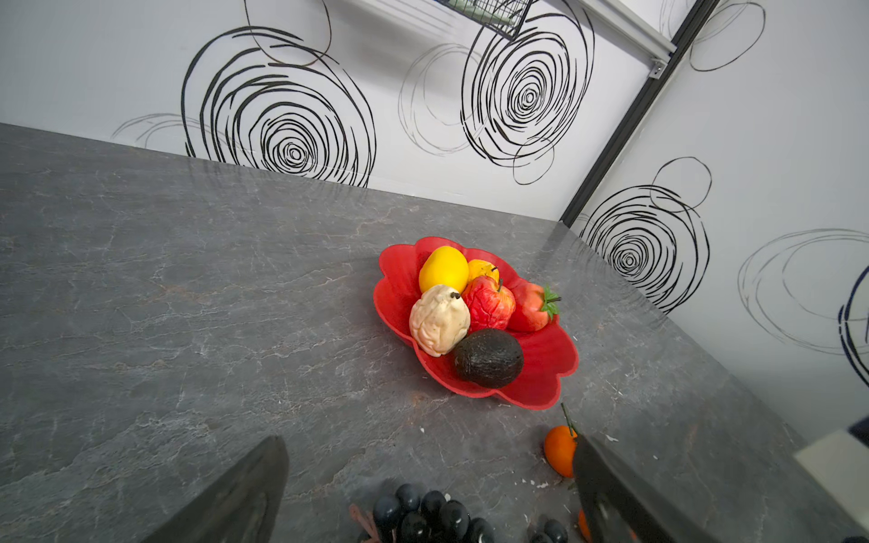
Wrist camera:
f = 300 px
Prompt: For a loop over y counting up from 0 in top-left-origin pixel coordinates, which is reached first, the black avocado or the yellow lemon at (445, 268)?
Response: The yellow lemon

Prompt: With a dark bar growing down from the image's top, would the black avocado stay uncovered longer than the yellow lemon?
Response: Yes

